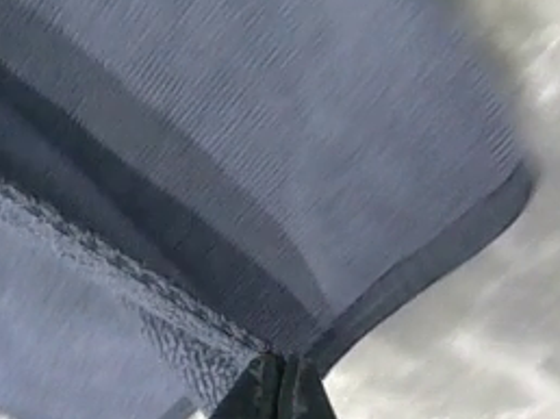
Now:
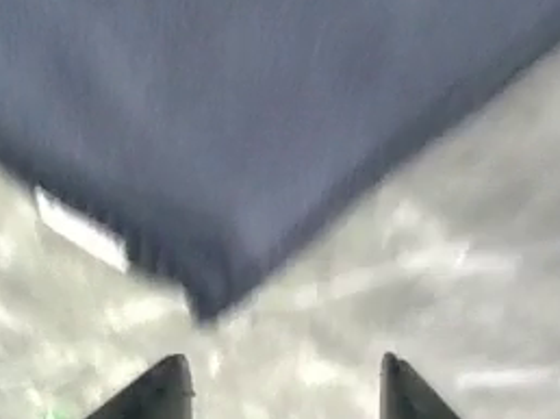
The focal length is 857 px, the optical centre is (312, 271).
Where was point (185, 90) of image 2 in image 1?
[12, 344]
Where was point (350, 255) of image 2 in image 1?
out of view
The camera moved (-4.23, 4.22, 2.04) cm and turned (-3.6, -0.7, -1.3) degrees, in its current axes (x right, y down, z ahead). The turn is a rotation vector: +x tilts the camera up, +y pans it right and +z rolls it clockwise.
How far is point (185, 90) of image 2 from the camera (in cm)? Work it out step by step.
Match in image 1: (12, 344)
Lens distortion: small
With the camera's turn undone = (12, 344) rotated by (3.6, 0.7, 1.3) degrees = (24, 283)
Disparity in y = 283 - 90 = 193 px
Pixels from centre = 283 - 271 = 12 px
Depth = (focal length · move down - pixels from centre · move ahead) / disparity = (857 · 4.22 - 12 · 2.04) / 193 = (3616.54 - 24.48) / 193 = 3592.06 / 193 = 18.6 cm
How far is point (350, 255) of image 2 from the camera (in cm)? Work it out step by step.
Match in image 1: out of view, so can't triangulate
Depth ≈ 21.1 cm
